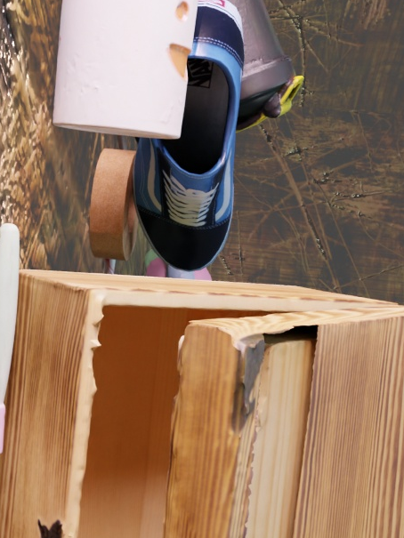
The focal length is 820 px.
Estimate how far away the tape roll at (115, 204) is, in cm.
69.8
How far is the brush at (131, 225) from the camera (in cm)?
76.4
